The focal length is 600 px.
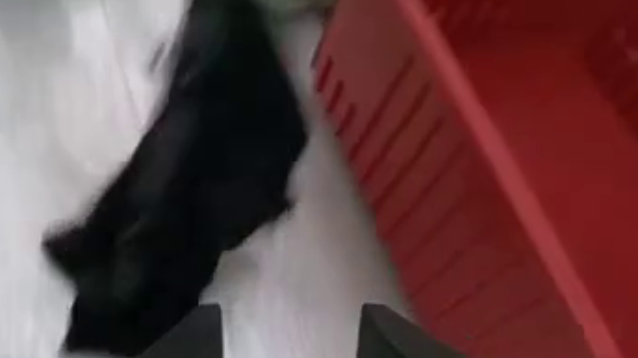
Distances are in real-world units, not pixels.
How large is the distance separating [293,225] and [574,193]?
34.1 cm

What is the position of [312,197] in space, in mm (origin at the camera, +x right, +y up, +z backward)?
(-9, -21, -655)

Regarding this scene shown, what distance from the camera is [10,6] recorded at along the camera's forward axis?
0.66 meters

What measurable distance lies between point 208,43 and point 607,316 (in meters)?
0.51

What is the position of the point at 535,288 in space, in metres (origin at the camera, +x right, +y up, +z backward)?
(0.144, -0.075, -0.427)

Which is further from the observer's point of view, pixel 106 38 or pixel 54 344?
pixel 106 38

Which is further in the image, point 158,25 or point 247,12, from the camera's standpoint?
point 158,25

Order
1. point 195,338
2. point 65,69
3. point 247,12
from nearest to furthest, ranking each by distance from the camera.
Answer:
1. point 195,338
2. point 247,12
3. point 65,69

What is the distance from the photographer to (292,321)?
566 millimetres

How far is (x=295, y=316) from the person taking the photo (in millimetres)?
572

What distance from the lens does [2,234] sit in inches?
20.27

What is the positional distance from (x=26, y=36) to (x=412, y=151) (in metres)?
0.44

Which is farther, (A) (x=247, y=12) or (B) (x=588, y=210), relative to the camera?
(B) (x=588, y=210)

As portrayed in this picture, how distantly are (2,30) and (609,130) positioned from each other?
745mm

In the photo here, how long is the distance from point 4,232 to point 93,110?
16.8cm

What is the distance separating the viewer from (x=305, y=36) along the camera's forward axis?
787 mm

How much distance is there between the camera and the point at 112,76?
2.143 feet

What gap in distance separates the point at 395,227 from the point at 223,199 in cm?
20.2

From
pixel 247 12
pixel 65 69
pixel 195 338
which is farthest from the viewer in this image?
pixel 65 69

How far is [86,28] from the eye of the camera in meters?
0.68

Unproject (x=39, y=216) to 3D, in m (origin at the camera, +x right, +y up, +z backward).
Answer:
(-0.263, -0.034, -0.536)

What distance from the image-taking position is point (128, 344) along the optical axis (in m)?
0.50

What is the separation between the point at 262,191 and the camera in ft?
1.61
